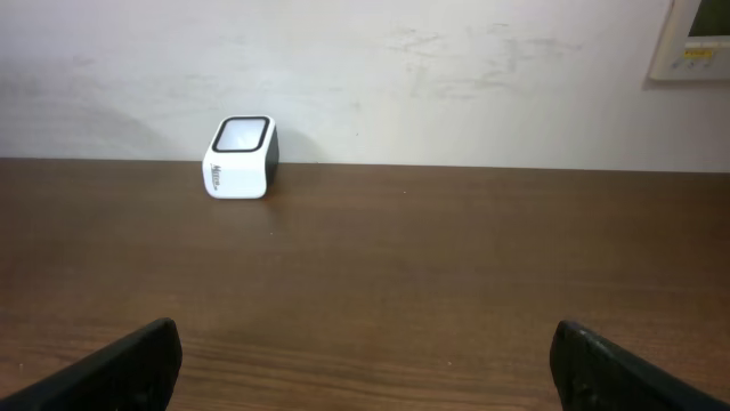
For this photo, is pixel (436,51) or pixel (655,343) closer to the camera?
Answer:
pixel (655,343)
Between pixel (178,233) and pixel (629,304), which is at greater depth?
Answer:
pixel (178,233)
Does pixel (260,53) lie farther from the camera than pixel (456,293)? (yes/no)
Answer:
yes
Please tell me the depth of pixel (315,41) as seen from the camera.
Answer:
approximately 56.1 centimetres
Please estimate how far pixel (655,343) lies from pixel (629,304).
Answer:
approximately 4.4 centimetres
